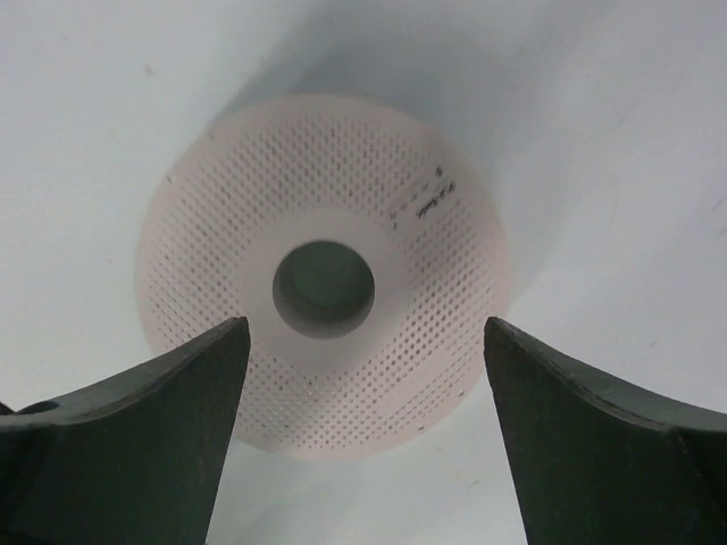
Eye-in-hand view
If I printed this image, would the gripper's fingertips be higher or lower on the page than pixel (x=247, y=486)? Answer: Higher
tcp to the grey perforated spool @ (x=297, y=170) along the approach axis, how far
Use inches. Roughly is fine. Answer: About 4 in
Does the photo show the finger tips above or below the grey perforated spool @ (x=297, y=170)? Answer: Below
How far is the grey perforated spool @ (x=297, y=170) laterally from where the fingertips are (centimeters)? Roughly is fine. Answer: Left 3 cm
